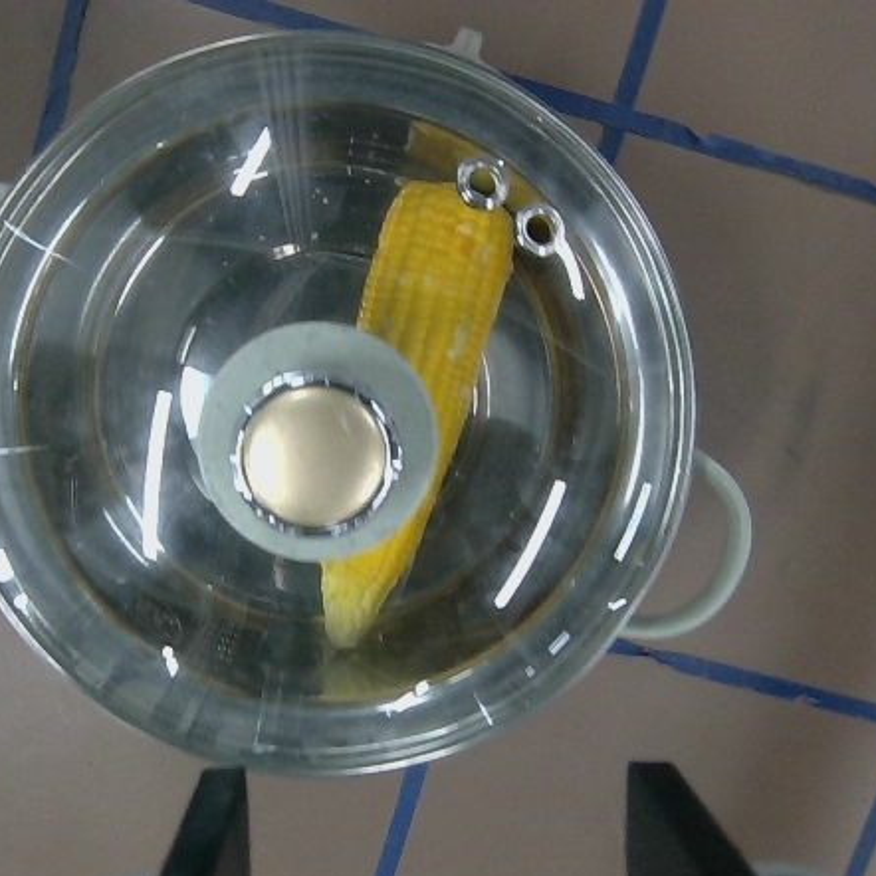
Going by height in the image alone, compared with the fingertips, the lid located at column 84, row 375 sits higher.
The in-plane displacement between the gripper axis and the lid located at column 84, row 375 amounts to 4.6 inches to the left and 2.9 inches up.
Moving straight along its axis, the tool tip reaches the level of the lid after 7.4 inches.
